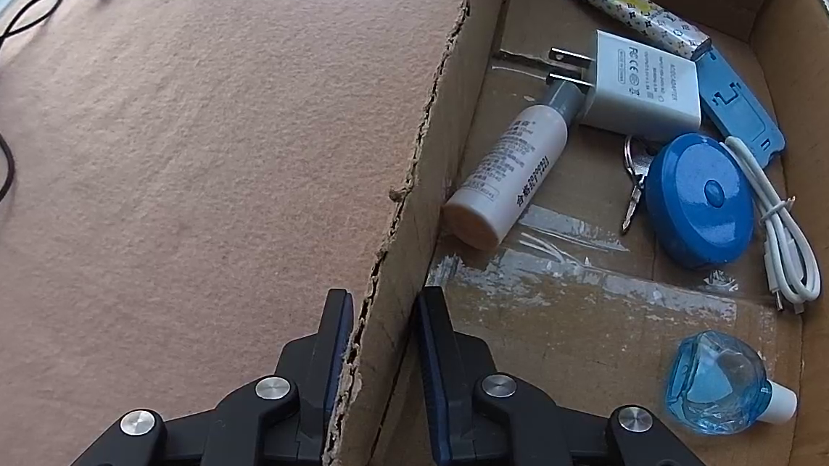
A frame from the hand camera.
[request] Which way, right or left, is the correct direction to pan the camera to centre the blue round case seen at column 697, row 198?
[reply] Right
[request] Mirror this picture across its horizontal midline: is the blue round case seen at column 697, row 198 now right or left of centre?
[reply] Right
